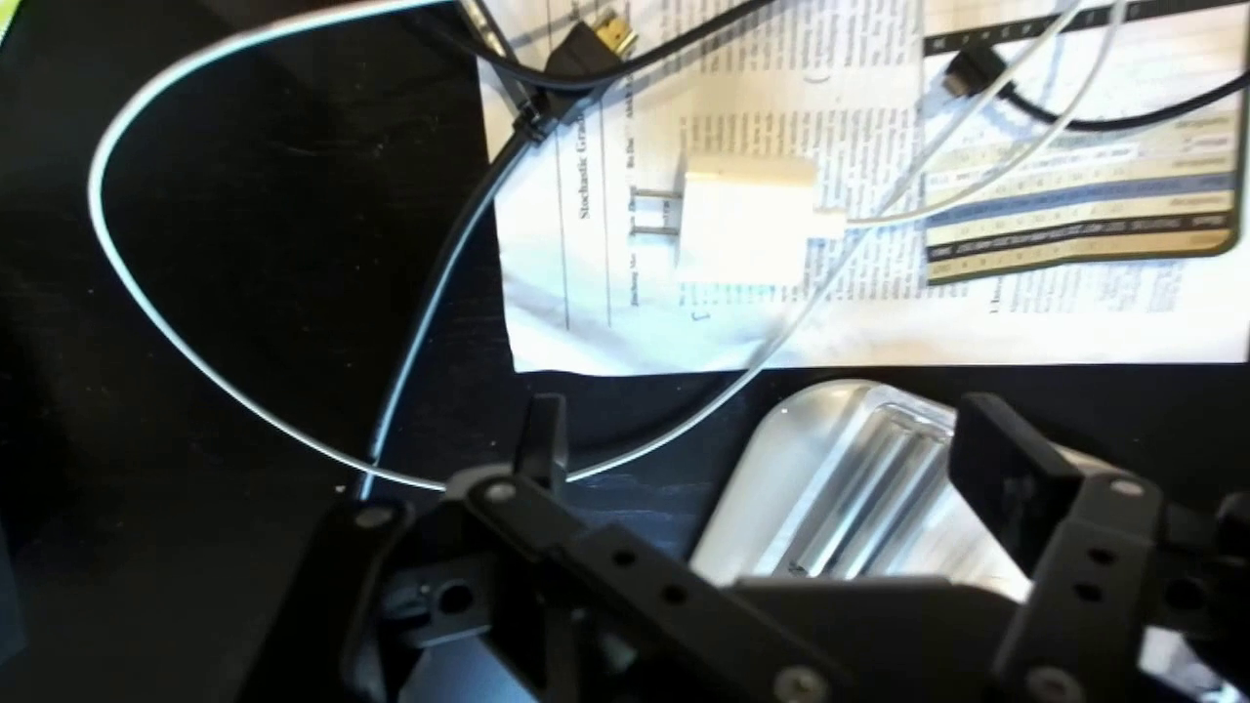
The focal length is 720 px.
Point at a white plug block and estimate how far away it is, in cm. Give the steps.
Position in the image: (753, 218)
Opposite edges: (681, 217), (845, 222)
Size in the image = √((845 - 681)² + (222 - 217)²) = 164 px
Physical size ≈ 6.1 cm
Depth = focal length × physical size / size in the image = 720 × 6.1 / 164 = 26.8 cm
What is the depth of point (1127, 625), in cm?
8.0
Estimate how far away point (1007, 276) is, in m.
0.28
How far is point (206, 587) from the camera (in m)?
0.33
